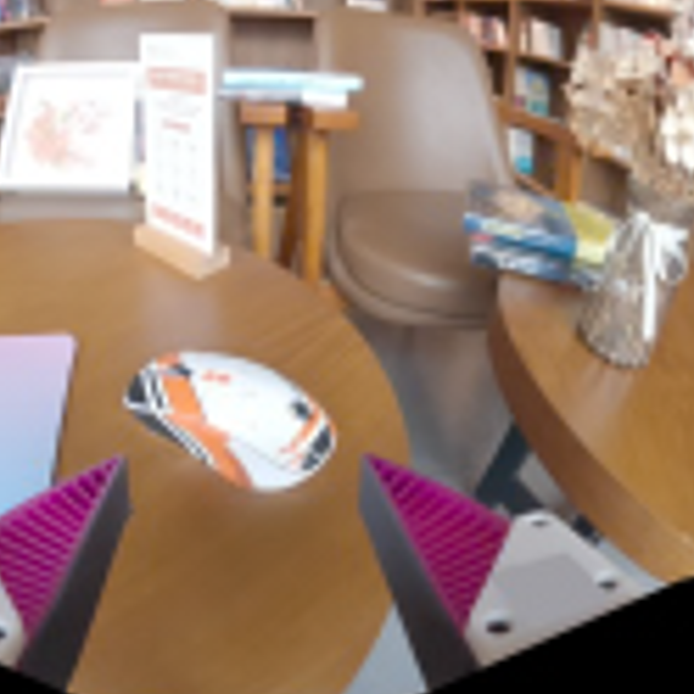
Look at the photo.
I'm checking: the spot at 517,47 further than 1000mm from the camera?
Yes
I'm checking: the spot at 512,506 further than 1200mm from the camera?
No
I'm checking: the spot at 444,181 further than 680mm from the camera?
Yes
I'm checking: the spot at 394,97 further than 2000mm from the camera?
No
